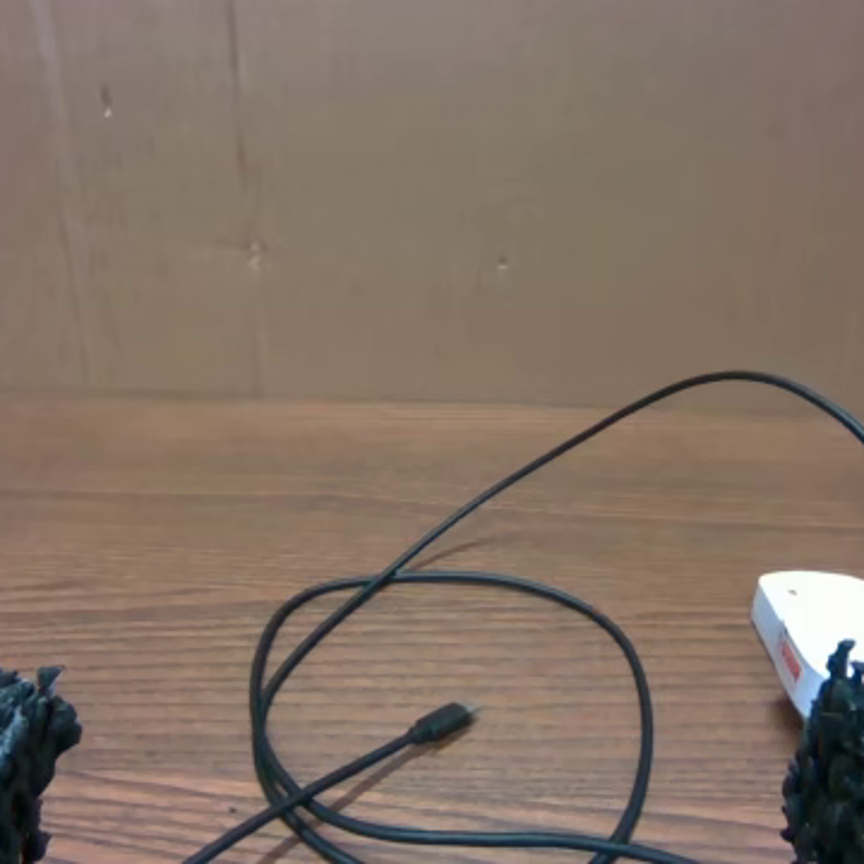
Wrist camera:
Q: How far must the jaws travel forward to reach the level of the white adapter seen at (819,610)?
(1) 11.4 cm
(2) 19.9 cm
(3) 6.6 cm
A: (2) 19.9 cm
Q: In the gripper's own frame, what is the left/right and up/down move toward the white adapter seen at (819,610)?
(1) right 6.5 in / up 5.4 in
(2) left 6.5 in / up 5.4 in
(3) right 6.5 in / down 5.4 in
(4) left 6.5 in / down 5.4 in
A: (3) right 6.5 in / down 5.4 in
